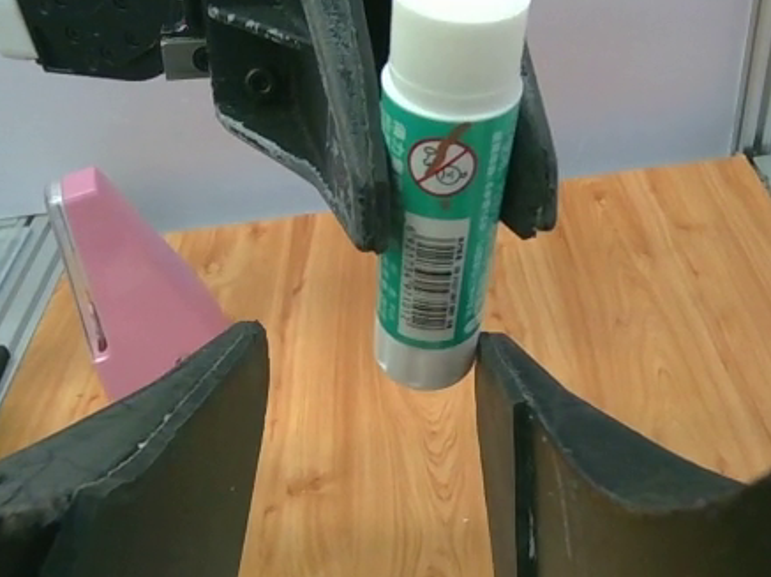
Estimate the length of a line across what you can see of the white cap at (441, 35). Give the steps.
Actual size ≈ 1.7 cm
Edge pixels: (389, 31), (525, 43)
Size in pixels = √((525 - 389)² + (43 - 31)²) = 137 px
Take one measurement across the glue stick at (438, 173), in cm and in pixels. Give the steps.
Actual size ≈ 1.6 cm
Edge pixels: (392, 169), (504, 180)
Size in pixels = √((504 - 392)² + (180 - 169)²) = 113 px
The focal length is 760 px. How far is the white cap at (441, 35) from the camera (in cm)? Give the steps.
Depth = focal length × actual size / size in pixels = 760 × 1.7 / 137 = 9.4 cm
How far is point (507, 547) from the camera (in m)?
0.106
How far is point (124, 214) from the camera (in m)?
0.557
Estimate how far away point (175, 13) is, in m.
0.247
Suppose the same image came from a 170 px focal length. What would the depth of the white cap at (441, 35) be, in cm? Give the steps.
Depth = focal length × actual size / size in pixels = 170 × 1.7 / 137 = 2.1 cm
